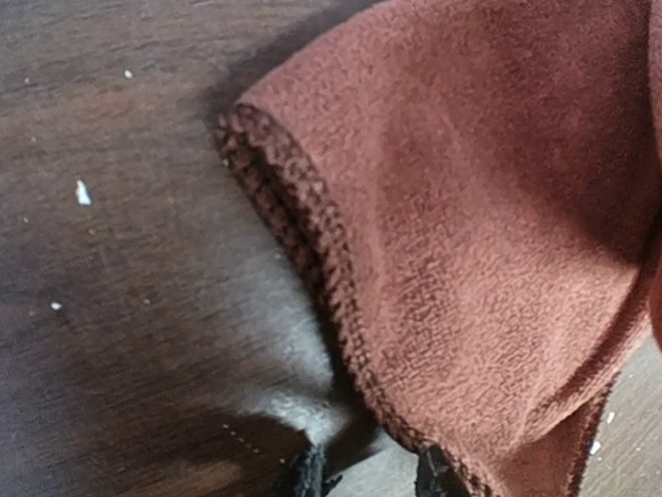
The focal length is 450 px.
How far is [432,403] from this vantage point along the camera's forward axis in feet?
0.33

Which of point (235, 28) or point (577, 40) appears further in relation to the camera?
point (577, 40)

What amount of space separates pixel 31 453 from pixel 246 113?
0.270 feet

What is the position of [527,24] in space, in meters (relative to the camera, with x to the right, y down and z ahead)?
(0.052, -0.060, 0.100)

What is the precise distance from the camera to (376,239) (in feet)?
0.30

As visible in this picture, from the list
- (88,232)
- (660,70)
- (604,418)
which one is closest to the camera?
(88,232)

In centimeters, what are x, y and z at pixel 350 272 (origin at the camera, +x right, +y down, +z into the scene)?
(0.4, 0.5, 8.9)

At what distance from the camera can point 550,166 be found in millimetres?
105

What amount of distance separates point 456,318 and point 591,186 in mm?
57

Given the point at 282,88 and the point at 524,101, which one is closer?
the point at 282,88

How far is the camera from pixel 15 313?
0.07 metres

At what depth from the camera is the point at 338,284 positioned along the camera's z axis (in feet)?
0.29

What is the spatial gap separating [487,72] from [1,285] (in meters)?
0.12

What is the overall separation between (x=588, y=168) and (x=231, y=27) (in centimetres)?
9.9

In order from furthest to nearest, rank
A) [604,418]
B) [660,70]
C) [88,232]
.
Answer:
1. [604,418]
2. [660,70]
3. [88,232]

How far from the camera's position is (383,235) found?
91mm

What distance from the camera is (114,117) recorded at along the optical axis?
7.5cm

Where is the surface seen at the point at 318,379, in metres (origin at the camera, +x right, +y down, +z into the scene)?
(-0.003, 0.029, 0.096)

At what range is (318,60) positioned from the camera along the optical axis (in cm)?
8.2

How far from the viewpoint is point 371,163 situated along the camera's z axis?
8.8 cm

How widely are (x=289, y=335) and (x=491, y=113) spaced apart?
6.9cm

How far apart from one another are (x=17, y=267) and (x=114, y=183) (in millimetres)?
25

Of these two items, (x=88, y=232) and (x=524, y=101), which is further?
(x=524, y=101)
